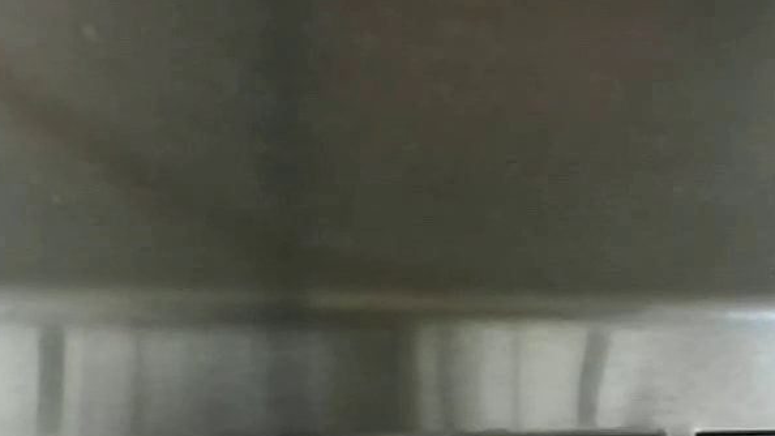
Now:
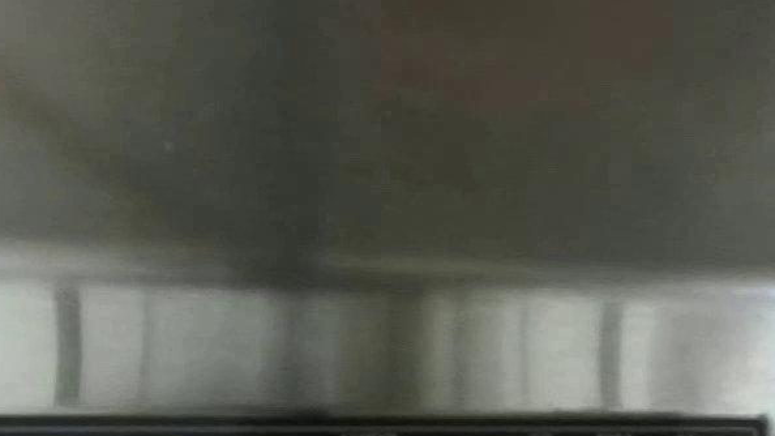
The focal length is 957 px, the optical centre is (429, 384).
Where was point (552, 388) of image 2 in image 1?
[454, 411]
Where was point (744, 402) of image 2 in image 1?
[646, 420]
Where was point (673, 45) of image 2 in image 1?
[521, 106]
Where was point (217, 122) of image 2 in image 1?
[101, 179]
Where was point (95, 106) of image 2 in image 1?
out of view
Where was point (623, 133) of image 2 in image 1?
[493, 180]
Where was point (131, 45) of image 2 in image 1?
[4, 118]
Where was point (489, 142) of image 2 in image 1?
[367, 191]
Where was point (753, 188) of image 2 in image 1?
[632, 223]
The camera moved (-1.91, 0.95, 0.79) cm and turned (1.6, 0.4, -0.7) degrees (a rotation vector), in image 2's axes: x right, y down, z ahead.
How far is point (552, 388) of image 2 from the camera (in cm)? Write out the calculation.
Same point in image 1: (454, 411)
Lens distortion: small
Without the rotation = (454, 411) rotated by (-1.6, -0.4, 0.7) degrees = (447, 438)
Disparity in x = 447 - 552 = -105 px
Pixels from centre = 447 - 429 = 18 px
Depth = (focal length × move right - pixels from centre × move ahead) / disparity = (957 × (-1.91) - 18 × 0.79) / (-105) = (-1827.87 - 14.22) / (-105) = -1842.09 / (-105) = 17.5 cm
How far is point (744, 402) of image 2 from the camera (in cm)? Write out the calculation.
Same point in image 1: (646, 420)
Lens distortion: small
Without the rotation = (646, 420) rotated by (-1.6, -0.4, 0.7) degrees = (639, 449)
Disparity in x = 639 - 744 = -105 px
Pixels from centre = 639 - 429 = 210 px
Depth = (focal length × move right - pixels from centre × move ahead) / disparity = (957 × (-1.91) - 210 × 0.79) / (-105) = (-1827.87 - 165.9) / (-105) = -1993.77 / (-105) = 19.0 cm
